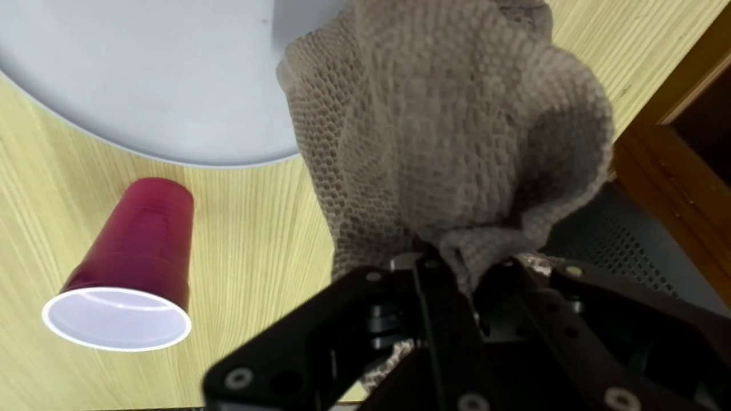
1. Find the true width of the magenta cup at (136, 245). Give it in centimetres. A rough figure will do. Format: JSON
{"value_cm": 9}
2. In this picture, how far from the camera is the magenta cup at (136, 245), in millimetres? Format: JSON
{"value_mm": 299}
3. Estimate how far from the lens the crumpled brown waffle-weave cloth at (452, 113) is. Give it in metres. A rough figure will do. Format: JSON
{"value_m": 0.13}
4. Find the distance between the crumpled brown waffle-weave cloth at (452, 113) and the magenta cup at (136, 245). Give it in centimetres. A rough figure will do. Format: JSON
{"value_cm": 26}
